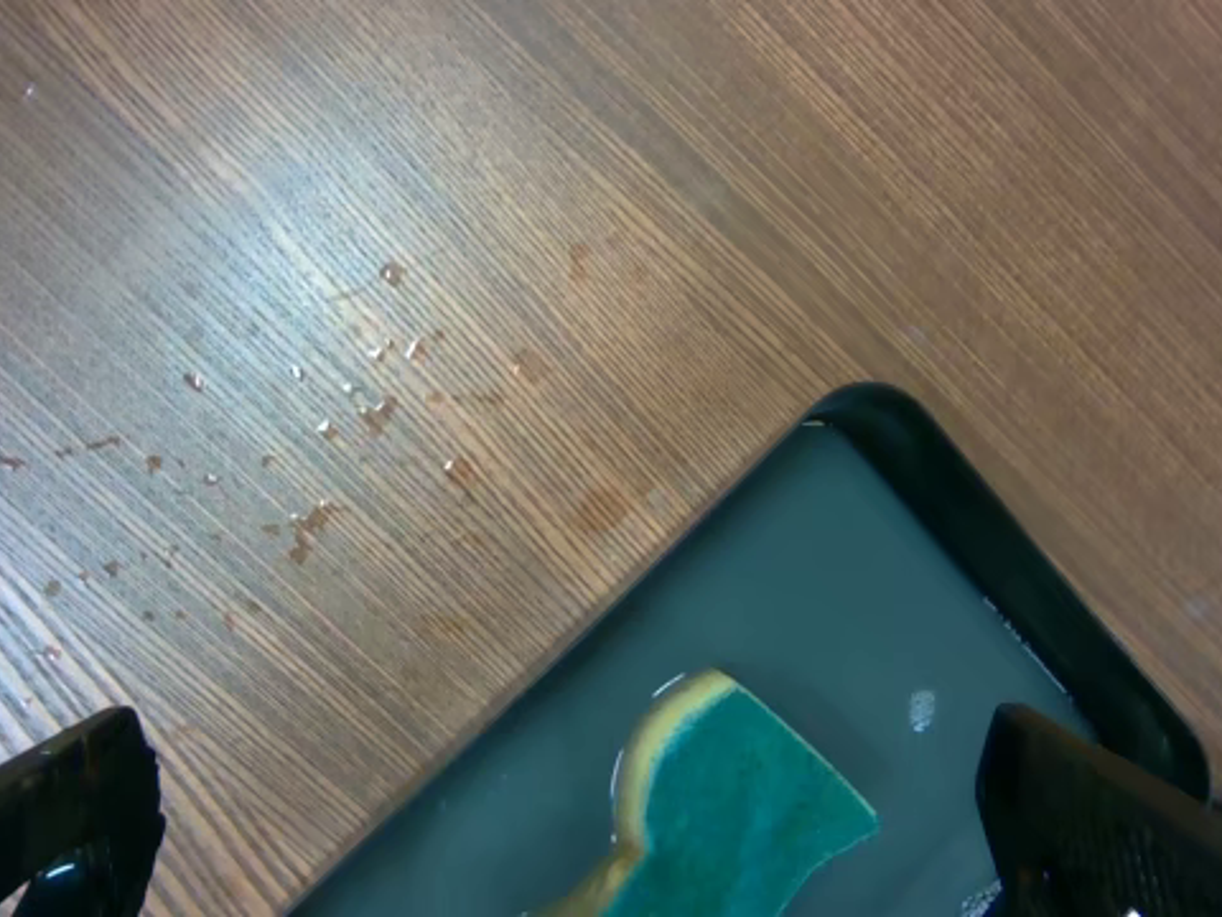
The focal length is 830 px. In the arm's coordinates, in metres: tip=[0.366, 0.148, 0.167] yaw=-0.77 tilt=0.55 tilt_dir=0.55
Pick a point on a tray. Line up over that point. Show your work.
Tray: at (859, 587)
Spot straight below the gripper: (484, 605)
Offset right in the picture ~ 0.130 m
Offset up in the picture ~ 0.006 m
Picture right, in the arm's axes = (cos(yaw), sin(yaw)) = (cos(-0.77), sin(-0.77)) = (0.718, -0.696)
Picture up, in the arm's axes = (-sin(yaw), cos(yaw)) = (0.696, 0.718)
Move = offset right * picture right + offset up * picture up = 0.130 * (0.718, -0.696) + 0.006 * (0.696, 0.718) = (0.098, -0.086) m
New position = tip + move = (0.366, 0.148) + (0.098, -0.086) = (0.464, 0.062) m
Distance to move = sqrt(0.098**2 + (-0.086)**2) = 0.130 m
Lined up already (within 0.02 m)? 0.130 >= 0.02, so no
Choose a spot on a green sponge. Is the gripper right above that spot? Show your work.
Green sponge: at (739, 813)
Spot straight below the gripper: (484, 605)
Offset right in the picture ~ 0.075 m
Offset up in the picture ~ -0.059 m
Picture right, in the arm's axes = (cos(yaw), sin(yaw)) = (cos(-0.77), sin(-0.77)) = (0.718, -0.696)
Picture up, in the arm's axes = (-sin(yaw), cos(yaw)) = (0.696, 0.718)
Move = offset right * picture right + offset up * picture up = 0.075 * (0.718, -0.696) + (-0.059) * (0.696, 0.718) = (0.013, -0.095) m
New position = tip + move = (0.366, 0.148) + (0.013, -0.095) = (0.379, 0.053) m
Distance to move = sqrt(0.013**2 + (-0.095)**2) = 0.096 m
Lined up (within 0.02 m)? 0.096 >= 0.02, so no
